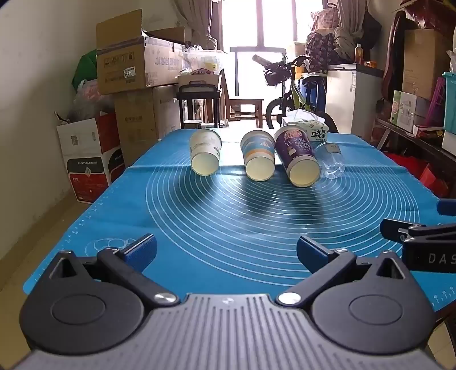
**Question:** Suppose the purple paper cup near column 293, row 148 and the bicycle traded spots. Would the purple paper cup near column 293, row 148 then be nearer the camera than the bicycle?
**Answer:** No.

**Question:** If I put my fingers on the left side of the white paper cup near column 205, row 141, from the camera's view, are they between the white paper cup near column 205, row 141 and the bicycle?
**Answer:** No.

**Question:** First claim: the bicycle is nearer the camera than the purple paper cup near column 293, row 148. Second claim: the purple paper cup near column 293, row 148 is nearer the camera than the bicycle. Which is true, the first claim or the second claim?
**Answer:** The second claim.

**Question:** Suppose the camera faces due south. Is the white paper cup near column 205, row 141 on the west or east side of the bicycle?
**Answer:** East.

